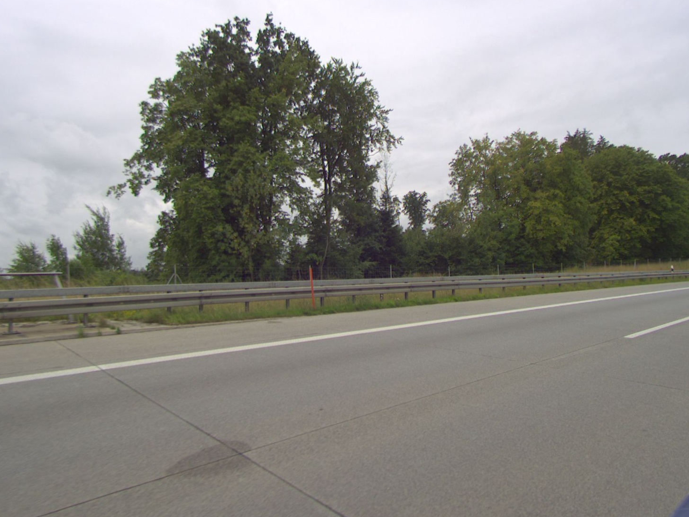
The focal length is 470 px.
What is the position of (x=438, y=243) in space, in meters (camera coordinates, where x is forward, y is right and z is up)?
(54.31, 10.79, 1.70)

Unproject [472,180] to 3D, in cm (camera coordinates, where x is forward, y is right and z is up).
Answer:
(5901, 1582, 930)

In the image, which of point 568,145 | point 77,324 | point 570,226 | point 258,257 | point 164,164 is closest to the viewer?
point 77,324

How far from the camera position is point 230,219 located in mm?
35393

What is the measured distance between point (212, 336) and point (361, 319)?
401 centimetres

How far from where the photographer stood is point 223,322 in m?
10.8

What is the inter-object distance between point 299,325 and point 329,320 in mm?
1011

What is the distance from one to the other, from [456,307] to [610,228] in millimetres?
78868

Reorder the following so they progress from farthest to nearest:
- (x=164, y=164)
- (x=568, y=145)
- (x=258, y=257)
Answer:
1. (x=568, y=145)
2. (x=164, y=164)
3. (x=258, y=257)

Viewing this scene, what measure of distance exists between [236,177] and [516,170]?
1703 inches

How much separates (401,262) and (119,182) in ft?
97.9

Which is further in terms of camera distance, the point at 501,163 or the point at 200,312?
the point at 501,163

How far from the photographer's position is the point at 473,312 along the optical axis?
44.0 ft

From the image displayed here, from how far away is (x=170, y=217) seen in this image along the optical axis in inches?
1505

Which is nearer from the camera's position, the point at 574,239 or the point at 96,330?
the point at 96,330

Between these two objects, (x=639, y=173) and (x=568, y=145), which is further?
(x=639, y=173)

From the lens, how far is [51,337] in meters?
8.59

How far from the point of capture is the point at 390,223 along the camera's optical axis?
174ft

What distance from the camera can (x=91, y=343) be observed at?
26.4 feet

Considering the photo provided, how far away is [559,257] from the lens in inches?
2539

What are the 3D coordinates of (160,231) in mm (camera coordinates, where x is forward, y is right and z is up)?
(37624, -14879, 2099)

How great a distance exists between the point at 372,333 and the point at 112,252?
47.6 metres

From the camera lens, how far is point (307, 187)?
115 feet
